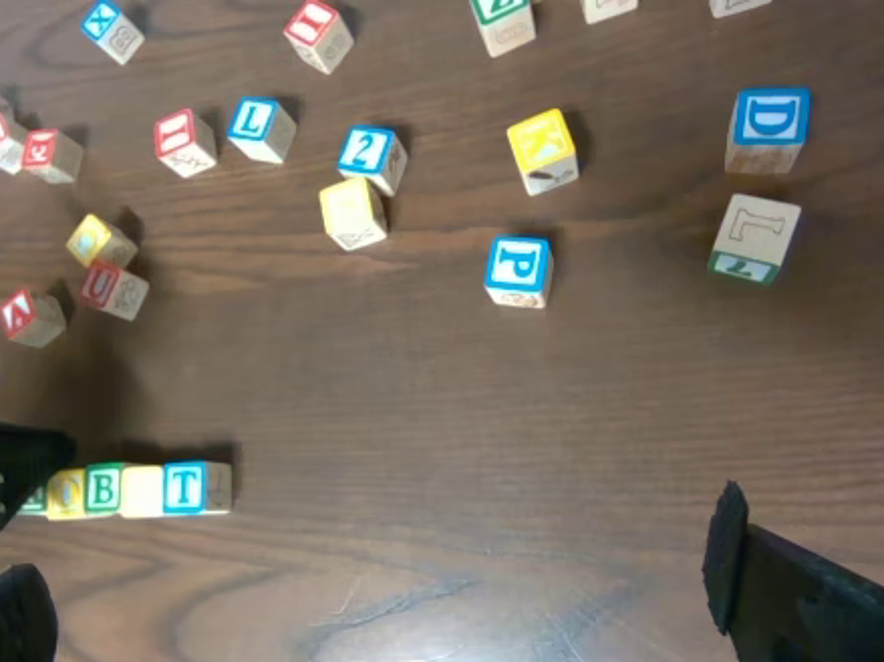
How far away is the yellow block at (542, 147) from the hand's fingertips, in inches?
About 12.3 in from the yellow block at (542, 147).
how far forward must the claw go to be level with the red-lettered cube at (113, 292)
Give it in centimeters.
It's 34.6 cm.
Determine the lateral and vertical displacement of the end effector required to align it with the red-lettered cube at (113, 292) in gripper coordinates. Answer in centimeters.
Move the gripper 17.2 cm to the left and 7.0 cm down.
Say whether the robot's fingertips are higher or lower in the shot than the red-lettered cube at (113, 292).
The robot's fingertips are lower in the shot.
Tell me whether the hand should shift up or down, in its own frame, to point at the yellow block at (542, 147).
In the end effector's frame, the vertical direction toward the yellow block at (542, 147) is up.
